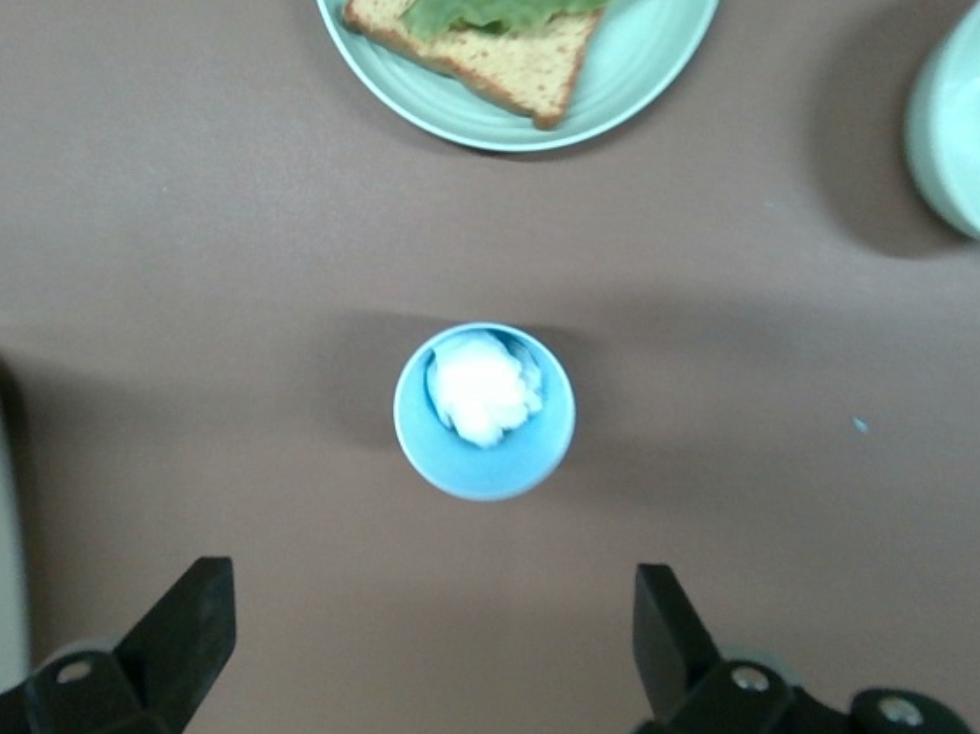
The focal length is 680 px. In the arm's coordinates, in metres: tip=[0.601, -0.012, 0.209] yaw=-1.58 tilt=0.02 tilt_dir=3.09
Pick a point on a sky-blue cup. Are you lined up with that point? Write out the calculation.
Sky-blue cup: at (501, 471)
Going straight down, the gripper lands at: (458, 431)
Gap right in the image: about 0.021 m
Gap up in the image: about -0.015 m
Image right, in the arm's axes = (cos(yaw), sin(yaw)) = (cos(-1.58), sin(-1.58)) = (-0.009, -1.000)
Image up, in the arm's axes = (-sin(yaw), cos(yaw)) = (1.000, -0.009)
Move = gap right * image right + gap up * image up = 0.021 * (-0.009, -1.000) + (-0.015) * (1.000, -0.009) = (-0.015, -0.021) m
Target = tip + move = (0.601, -0.012) + (-0.015, -0.021) = (0.586, -0.033) m
Length of the move = sqrt((-0.015)^2 + (-0.021)^2) = 0.026 m
Lined up (within 0.02 m)? 0.026 >= 0.02, so no
